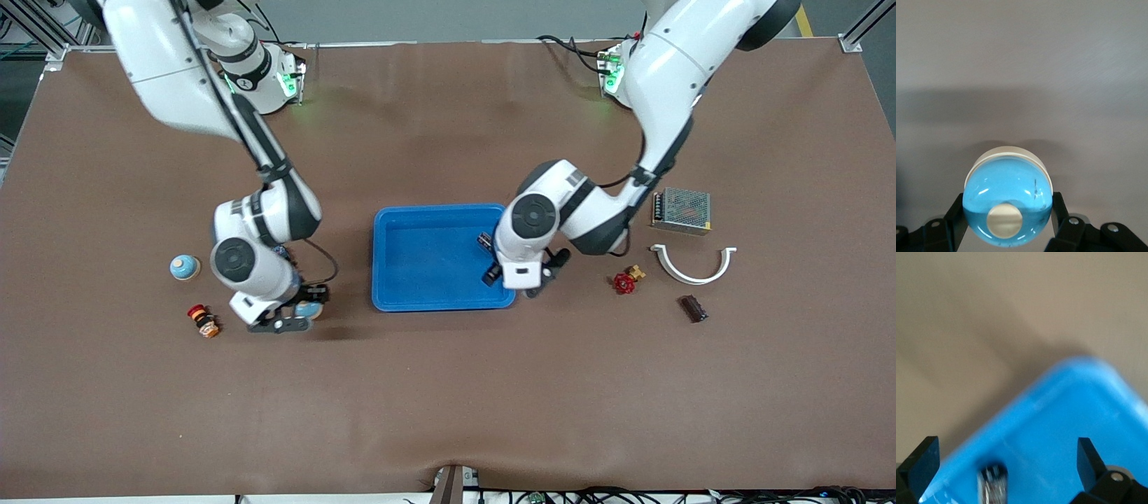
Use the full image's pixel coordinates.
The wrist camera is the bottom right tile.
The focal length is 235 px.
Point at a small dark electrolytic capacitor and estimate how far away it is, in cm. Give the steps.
Position in the image: (993, 482)
Edge pixels: (977, 483), (1007, 483)
Span in pixels = 1007 − 977 = 30 px
Real span ≈ 2.8 cm
Depth = focal length × real span / span in pixels = 235 × 2.8 / 30 = 21.9 cm
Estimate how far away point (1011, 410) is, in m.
0.190
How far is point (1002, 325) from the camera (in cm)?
20.9
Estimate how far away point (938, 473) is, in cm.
21.1
